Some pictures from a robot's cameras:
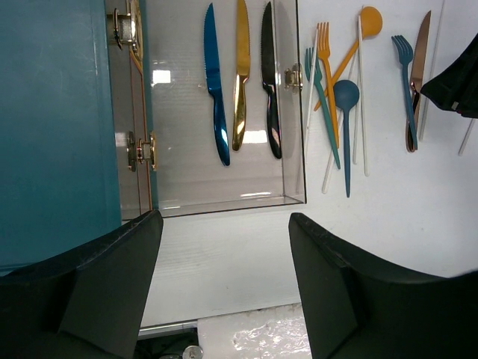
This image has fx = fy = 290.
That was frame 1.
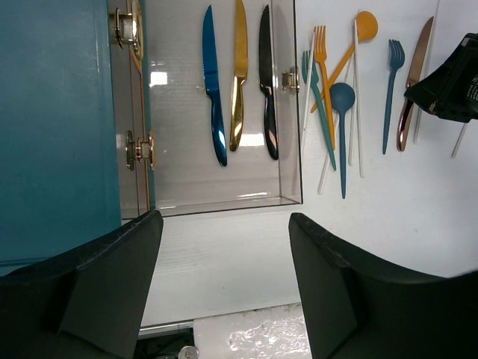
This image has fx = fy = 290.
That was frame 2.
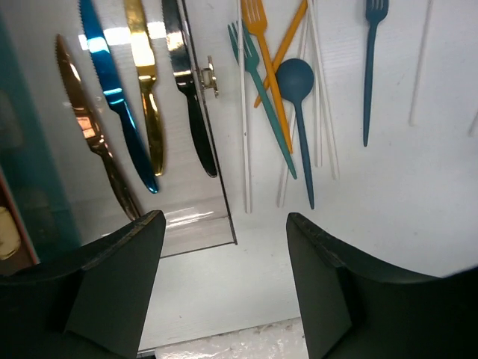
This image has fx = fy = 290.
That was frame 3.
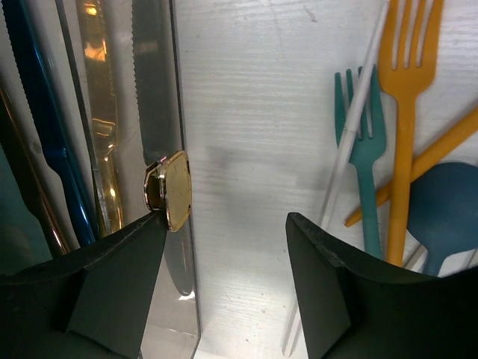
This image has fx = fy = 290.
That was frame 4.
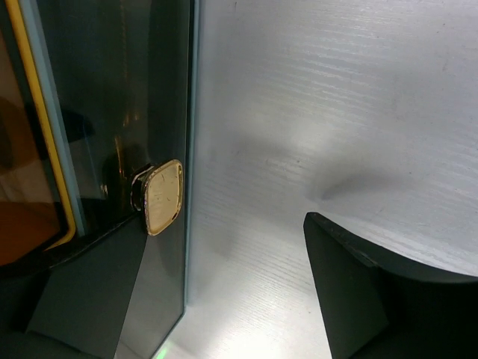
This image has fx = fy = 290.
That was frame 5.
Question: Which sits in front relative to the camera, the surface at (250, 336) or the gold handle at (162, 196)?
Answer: The gold handle at (162, 196)

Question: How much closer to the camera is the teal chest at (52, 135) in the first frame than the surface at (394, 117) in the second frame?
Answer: 295 mm

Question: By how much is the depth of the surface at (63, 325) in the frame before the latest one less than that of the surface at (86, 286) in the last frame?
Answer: 26 mm

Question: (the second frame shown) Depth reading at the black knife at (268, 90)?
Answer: About 419 mm

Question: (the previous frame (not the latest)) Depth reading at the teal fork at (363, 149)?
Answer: About 143 mm

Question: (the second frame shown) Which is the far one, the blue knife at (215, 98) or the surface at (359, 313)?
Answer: The blue knife at (215, 98)

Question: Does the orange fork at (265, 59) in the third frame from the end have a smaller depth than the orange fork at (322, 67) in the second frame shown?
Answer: Yes

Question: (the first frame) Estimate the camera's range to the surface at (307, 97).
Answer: About 425 mm

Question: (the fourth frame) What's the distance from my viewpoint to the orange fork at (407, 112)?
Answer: About 130 mm

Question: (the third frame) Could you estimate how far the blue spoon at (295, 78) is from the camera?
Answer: About 306 mm

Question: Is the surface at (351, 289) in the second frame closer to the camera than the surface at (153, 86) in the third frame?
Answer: Yes

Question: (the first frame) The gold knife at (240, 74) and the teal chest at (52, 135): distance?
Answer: About 291 mm

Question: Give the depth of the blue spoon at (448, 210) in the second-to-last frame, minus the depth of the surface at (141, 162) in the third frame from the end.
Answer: -193 mm

